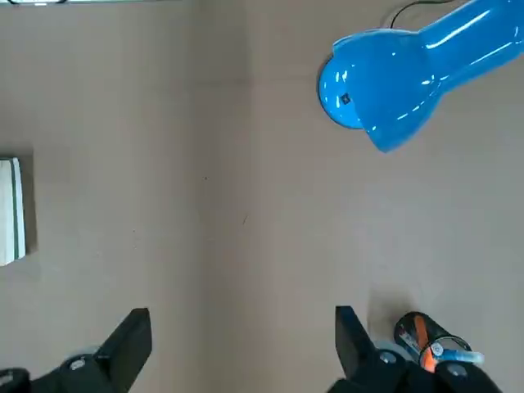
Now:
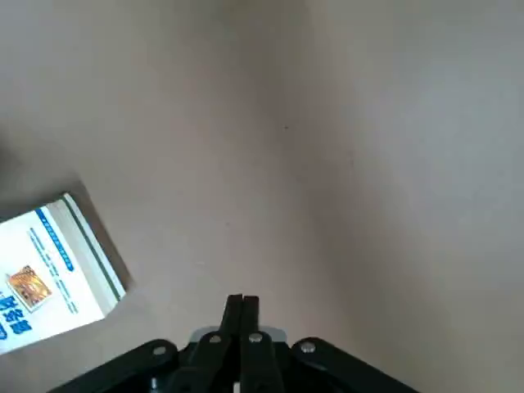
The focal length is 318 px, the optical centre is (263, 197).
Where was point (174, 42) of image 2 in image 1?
[149, 88]
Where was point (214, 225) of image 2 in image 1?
[122, 228]
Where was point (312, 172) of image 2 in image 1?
[211, 217]
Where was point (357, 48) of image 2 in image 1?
[272, 145]
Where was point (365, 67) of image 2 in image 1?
[274, 159]
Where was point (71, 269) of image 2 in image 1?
out of view
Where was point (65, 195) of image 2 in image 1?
[14, 159]
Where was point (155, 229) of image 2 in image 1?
[74, 213]
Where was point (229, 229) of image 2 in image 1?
[133, 235]
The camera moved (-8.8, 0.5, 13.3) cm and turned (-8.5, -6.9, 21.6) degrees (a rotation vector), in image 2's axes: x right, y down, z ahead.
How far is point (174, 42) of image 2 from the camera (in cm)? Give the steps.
Same point in image 1: (149, 88)
Lens distortion: small
Corrected for the turn = (149, 88) rotated by (8.5, 6.9, -21.6) degrees = (144, 84)
Disparity in y = 84 - 42 = 42 px
Pixels from centre = 84 - 197 = -113 px
Depth = (focal length · move down - pixels from centre · move ahead) / disparity = (318 · 0.5 - (-113) · 13.3) / 42 = (159 - (-1502.9)) / 42 = 1661.9 / 42 = 39.6 cm
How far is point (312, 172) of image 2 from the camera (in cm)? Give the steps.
Same point in image 1: (211, 217)
Lens distortion: small
Corrected for the turn = (211, 217) rotated by (8.5, 6.9, -21.6) degrees = (251, 181)
Disparity in x = 251 - 312 = -61 px
Pixels from centre = 251 - 263 = -12 px
Depth = (focal length · move right - pixels from centre · move ahead) / disparity = (318 · (-8.8) - (-12) · 13.3) / (-61) = (-2798.4 - (-159.6)) / (-61) = -2638.8 / (-61) = 43.3 cm
